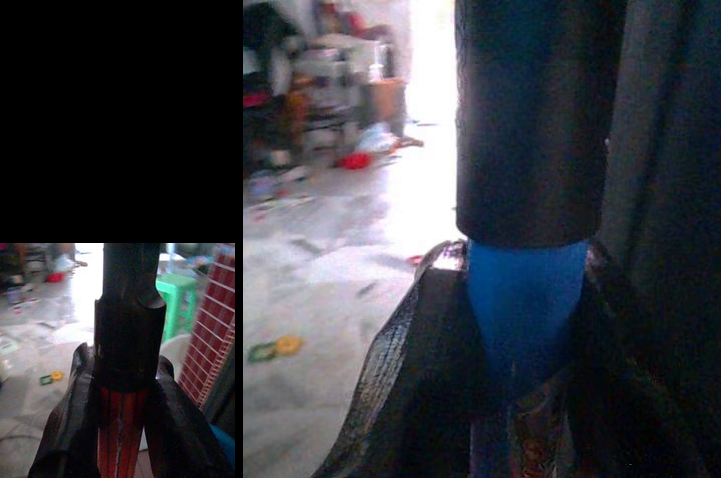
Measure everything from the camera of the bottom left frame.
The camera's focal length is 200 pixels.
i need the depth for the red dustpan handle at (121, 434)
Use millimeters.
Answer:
84
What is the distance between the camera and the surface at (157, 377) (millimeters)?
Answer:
81
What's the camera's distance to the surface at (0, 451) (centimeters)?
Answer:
82.7
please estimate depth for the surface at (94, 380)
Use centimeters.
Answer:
7.6
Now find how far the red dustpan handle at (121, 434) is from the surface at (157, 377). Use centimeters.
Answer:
2.8
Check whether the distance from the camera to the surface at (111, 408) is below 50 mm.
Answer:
No.
